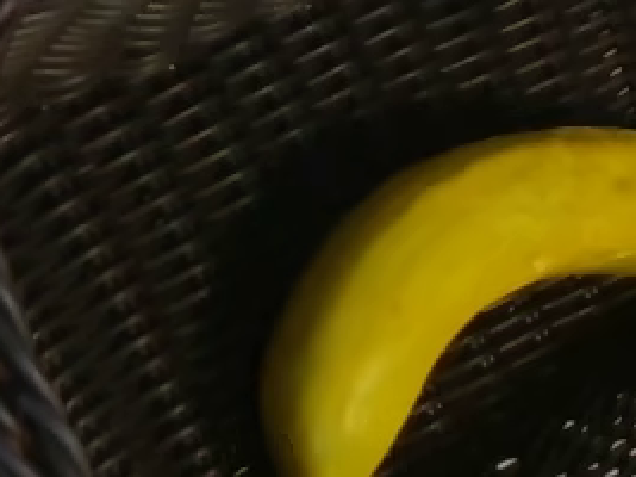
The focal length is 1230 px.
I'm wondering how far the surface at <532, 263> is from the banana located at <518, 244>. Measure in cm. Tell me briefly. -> Around 0.8cm.
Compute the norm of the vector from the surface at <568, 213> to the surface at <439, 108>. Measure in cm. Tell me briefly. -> Approximately 6.4cm.
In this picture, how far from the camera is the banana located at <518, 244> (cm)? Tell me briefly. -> Depth: 33.8cm.
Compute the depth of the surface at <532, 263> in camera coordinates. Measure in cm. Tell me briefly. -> Approximately 34.3cm.
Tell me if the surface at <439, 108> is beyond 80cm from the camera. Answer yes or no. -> no
